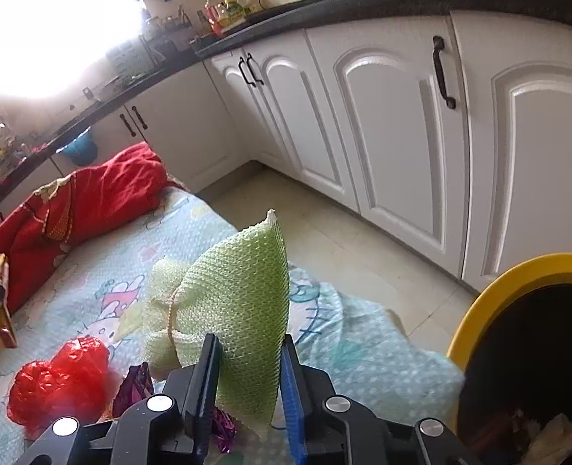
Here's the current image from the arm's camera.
Can you see a crumpled red plastic bag?
yes
Straight-line distance, the surface at (88,90) to the surface at (426,232)?
~186.0 centimetres
